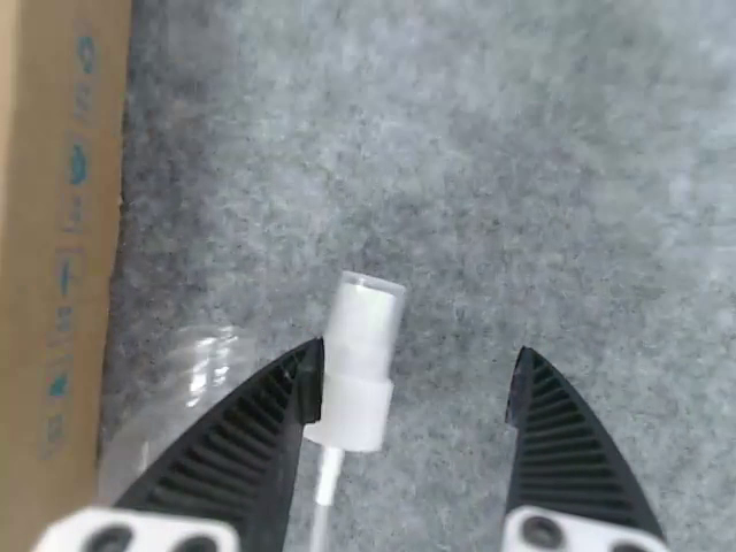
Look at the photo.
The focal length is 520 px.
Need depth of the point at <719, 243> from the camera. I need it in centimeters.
About 16.2 cm.
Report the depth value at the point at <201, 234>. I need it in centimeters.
About 15.2 cm.
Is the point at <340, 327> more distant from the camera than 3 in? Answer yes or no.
Yes.
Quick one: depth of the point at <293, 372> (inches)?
About 4.7 in.
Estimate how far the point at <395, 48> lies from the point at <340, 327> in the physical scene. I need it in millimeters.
About 85 mm.
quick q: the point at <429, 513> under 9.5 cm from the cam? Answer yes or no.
No.
